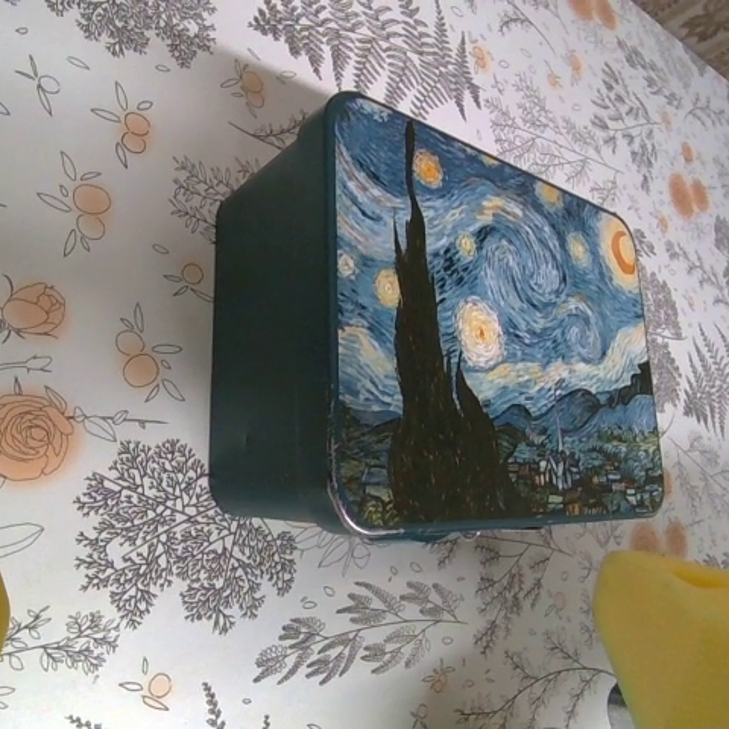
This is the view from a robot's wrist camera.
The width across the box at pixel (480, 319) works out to 129 millimetres.
